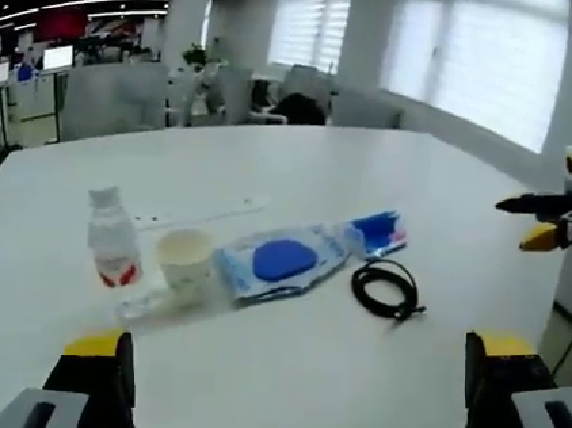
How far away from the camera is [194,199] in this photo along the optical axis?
596 mm

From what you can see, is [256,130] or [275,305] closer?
[275,305]

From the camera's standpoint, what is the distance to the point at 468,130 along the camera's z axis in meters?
2.093

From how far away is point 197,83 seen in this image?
5.767ft

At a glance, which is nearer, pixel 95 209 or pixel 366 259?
pixel 95 209

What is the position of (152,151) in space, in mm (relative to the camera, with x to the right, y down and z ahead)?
(-413, -187, 800)

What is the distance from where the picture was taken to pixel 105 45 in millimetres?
4174

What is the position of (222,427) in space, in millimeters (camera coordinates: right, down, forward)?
(-69, 215, 227)

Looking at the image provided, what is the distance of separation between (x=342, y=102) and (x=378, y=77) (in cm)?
123.7

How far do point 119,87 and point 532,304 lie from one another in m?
1.451

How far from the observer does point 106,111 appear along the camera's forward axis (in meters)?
0.929

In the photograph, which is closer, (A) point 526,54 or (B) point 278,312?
(B) point 278,312

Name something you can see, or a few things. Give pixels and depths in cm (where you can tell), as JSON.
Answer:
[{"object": "white table", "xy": [297, 161], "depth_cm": 86.0}, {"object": "coiled black cable", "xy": [386, 289]}, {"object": "flat white strip", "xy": [195, 217], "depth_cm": 53.8}, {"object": "small water bottle", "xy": [111, 241]}, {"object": "blue packet", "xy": [376, 232], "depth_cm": 53.4}, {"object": "paper cup", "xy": [185, 262], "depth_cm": 31.4}]

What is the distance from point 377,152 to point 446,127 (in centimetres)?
175.0

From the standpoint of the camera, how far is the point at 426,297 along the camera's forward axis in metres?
0.420

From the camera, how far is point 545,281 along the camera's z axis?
45.9 centimetres

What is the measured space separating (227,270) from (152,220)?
212 mm

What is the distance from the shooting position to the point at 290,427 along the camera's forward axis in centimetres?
23.5
